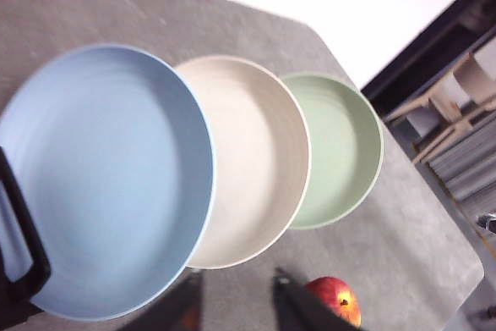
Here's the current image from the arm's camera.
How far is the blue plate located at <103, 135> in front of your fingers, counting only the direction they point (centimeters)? 19.5 centimeters.
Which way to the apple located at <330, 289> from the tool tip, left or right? Right.
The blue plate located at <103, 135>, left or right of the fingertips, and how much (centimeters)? 10.9 centimeters to the left.
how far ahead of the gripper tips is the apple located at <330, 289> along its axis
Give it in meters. 0.249 meters.
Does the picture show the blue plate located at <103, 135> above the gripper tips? Yes.
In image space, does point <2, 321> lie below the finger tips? Yes.
